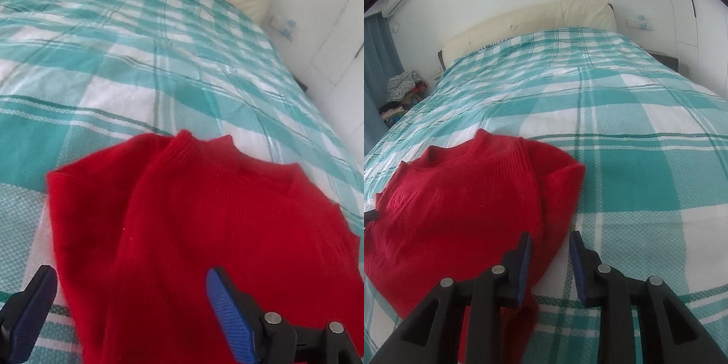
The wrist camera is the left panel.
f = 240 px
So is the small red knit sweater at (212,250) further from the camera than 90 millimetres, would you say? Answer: Yes.
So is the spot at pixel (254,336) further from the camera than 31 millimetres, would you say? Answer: Yes.
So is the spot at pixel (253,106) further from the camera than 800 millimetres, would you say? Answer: No.
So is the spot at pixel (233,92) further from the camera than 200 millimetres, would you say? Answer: Yes.
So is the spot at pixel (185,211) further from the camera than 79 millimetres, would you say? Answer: Yes.
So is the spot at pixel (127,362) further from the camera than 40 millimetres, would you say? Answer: Yes.
